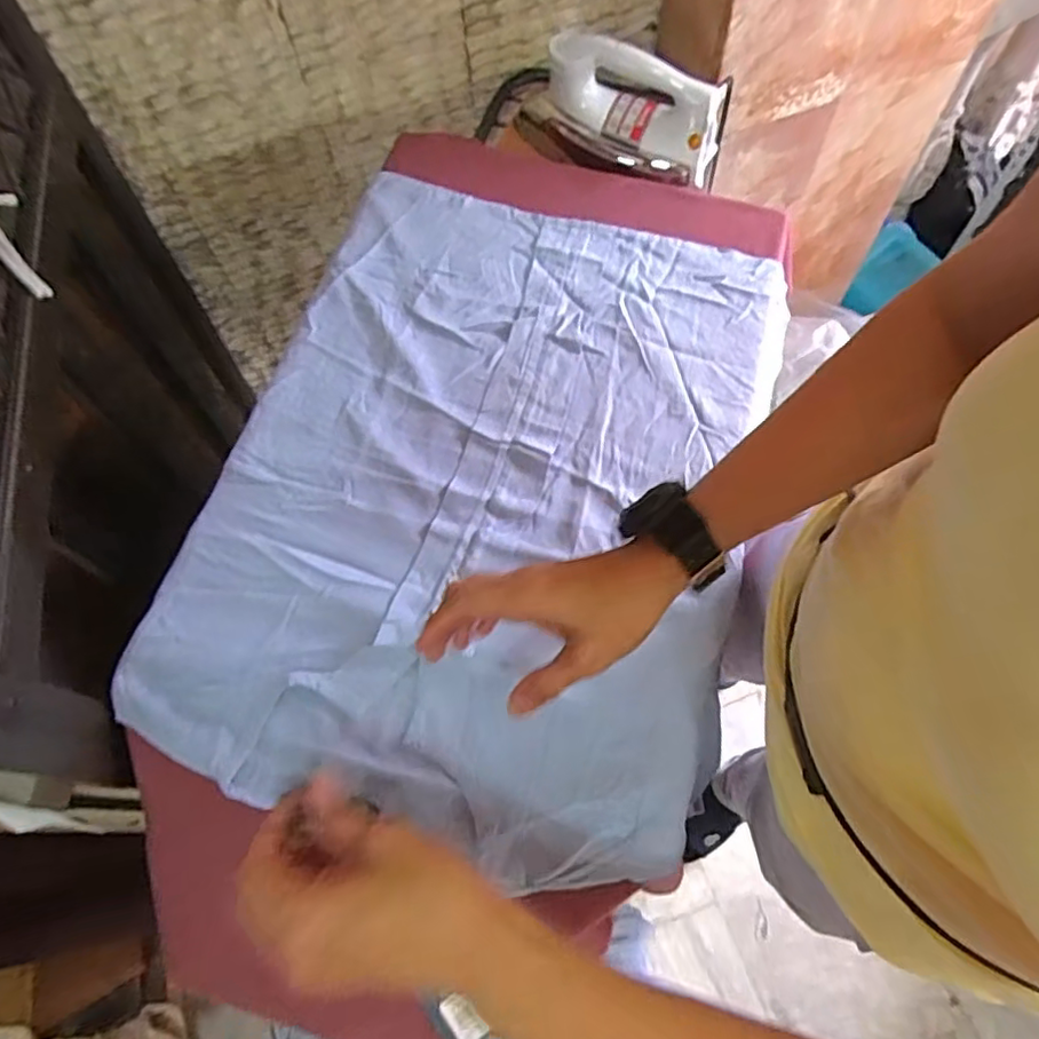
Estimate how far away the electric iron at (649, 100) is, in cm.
75.8
